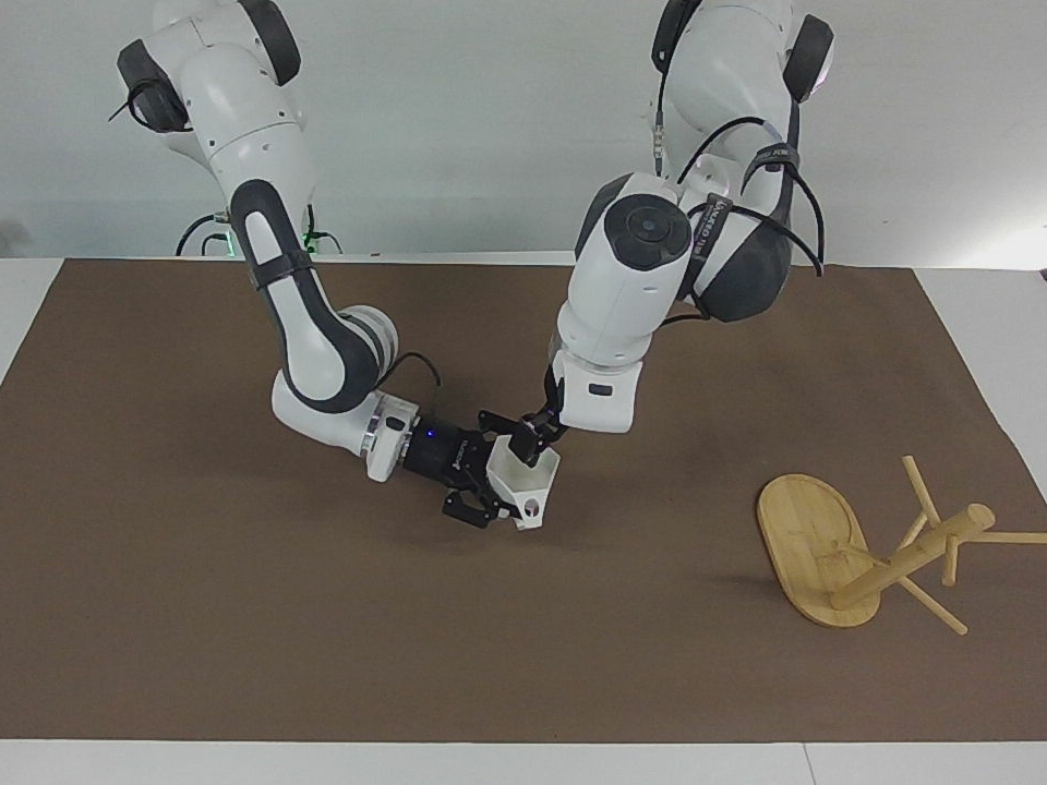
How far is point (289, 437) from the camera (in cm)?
101.8
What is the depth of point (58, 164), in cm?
175.2
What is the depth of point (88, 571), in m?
0.890
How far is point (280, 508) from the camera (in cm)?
94.8
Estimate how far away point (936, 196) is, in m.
1.937
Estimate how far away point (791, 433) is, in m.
1.039
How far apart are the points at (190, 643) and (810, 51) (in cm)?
103.2
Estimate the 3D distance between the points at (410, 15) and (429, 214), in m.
0.555
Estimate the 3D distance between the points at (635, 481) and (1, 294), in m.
1.121
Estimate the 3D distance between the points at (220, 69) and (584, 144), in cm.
124.2
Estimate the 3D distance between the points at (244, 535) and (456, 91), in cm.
119.3
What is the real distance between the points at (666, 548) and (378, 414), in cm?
44.3
